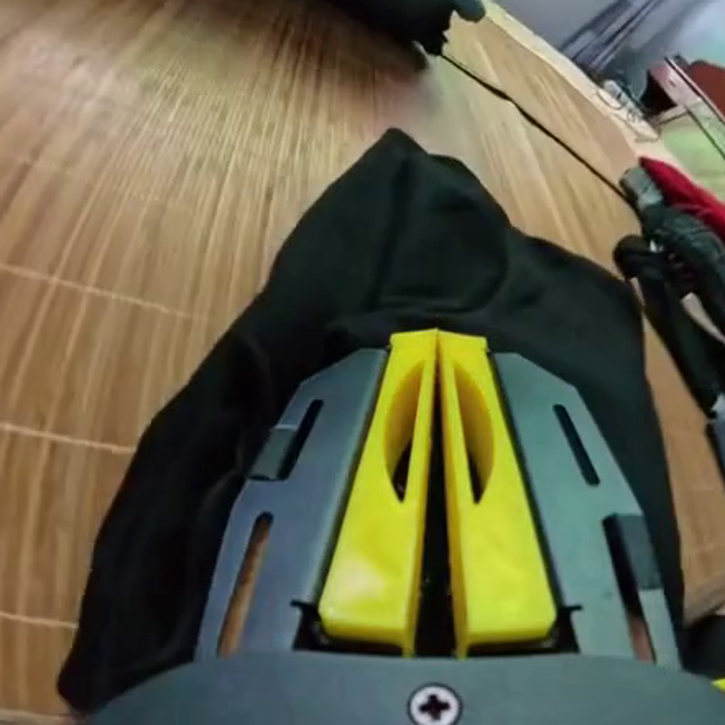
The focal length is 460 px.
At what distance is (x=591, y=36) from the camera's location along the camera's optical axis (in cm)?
225.7

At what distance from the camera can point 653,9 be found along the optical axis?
1997mm

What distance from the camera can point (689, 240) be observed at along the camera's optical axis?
81.5cm

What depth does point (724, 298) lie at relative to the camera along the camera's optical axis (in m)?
0.79

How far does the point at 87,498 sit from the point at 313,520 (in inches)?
6.86

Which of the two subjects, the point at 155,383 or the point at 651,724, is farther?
the point at 155,383

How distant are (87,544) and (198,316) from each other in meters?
0.14

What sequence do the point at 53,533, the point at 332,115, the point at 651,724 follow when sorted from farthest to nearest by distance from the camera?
the point at 332,115
the point at 53,533
the point at 651,724

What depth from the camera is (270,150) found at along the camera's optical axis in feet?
1.23

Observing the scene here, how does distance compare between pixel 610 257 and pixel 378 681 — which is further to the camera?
pixel 610 257

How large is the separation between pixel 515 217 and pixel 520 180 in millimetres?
120

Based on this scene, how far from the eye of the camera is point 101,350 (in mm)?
230

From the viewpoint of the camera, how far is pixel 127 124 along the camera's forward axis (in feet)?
1.00

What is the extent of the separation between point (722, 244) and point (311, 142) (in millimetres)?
1031

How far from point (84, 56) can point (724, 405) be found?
40.19 inches

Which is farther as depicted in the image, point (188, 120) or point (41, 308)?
point (188, 120)

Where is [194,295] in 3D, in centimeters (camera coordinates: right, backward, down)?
(-10.4, -27.7, -4.0)

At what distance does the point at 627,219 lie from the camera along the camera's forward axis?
912 mm

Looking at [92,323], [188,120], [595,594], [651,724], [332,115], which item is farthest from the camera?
[332,115]

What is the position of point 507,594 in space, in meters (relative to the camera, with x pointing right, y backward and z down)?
(0.021, -0.063, 0.035)

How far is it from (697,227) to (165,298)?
3.641 feet

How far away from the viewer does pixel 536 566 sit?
0.07 meters

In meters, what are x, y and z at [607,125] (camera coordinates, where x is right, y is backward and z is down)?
(0.850, -1.365, -0.850)
